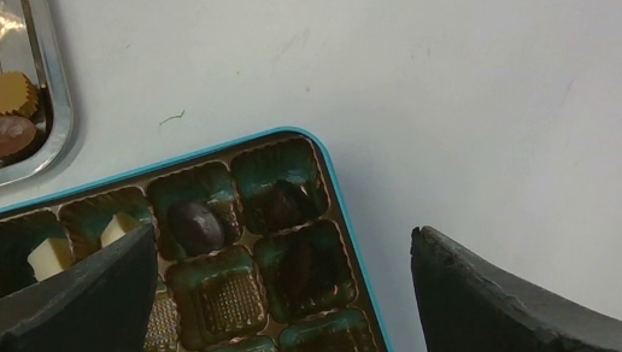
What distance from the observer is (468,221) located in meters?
0.302

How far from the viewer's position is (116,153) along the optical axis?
307 millimetres

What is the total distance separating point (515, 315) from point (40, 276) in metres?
0.248

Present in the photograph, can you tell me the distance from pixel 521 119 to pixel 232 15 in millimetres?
191

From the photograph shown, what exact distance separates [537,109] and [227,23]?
0.654 ft

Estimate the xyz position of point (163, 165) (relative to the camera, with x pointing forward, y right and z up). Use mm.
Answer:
(248, -71, 5)

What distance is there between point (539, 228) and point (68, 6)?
0.323 meters

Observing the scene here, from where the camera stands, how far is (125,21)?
330mm

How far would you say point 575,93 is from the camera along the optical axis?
1.068 feet

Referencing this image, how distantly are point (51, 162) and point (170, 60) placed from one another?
9.4 centimetres

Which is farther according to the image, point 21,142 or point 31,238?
point 21,142

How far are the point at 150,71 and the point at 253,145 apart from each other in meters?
0.110

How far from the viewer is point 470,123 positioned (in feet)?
1.044

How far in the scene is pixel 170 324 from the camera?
26.3 cm

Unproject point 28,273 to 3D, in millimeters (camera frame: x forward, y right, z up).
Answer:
(262, -146, -50)

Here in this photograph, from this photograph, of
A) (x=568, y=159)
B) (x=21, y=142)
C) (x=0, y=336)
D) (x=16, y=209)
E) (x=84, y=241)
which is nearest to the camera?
(x=0, y=336)

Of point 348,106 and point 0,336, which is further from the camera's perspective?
point 348,106

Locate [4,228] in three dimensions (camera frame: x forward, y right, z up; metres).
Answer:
(0.245, -0.149, -0.025)

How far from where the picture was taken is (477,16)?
0.338m

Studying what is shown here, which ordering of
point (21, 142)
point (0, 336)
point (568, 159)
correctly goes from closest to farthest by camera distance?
1. point (0, 336)
2. point (21, 142)
3. point (568, 159)

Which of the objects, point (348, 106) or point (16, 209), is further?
point (348, 106)

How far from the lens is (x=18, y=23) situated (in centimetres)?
32.6

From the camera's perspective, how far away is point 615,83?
328mm
